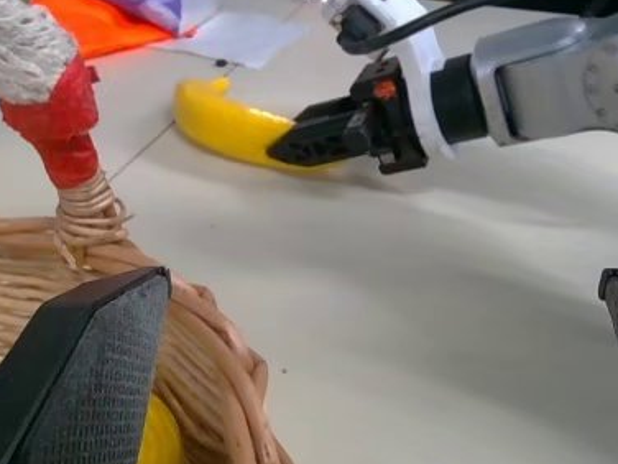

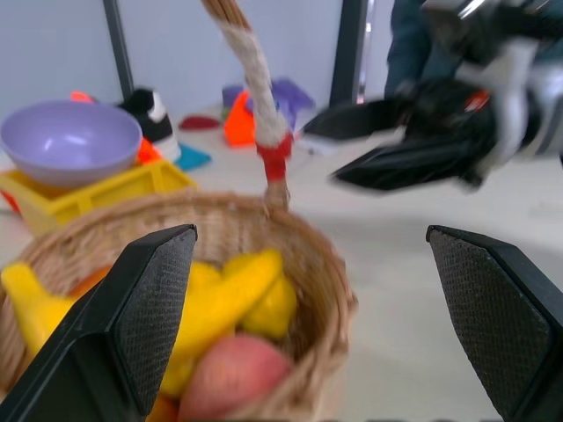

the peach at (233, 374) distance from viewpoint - 17.5 cm
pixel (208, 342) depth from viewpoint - 20.2 cm
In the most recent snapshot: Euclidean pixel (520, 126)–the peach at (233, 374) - 20.3 cm
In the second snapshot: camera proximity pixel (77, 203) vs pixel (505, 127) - pixel (505, 127)
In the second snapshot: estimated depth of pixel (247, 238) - 27.3 cm
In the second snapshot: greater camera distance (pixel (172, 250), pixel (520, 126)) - pixel (520, 126)
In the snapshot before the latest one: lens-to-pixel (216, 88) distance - 46.9 cm
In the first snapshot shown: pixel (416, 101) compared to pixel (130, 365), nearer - pixel (130, 365)
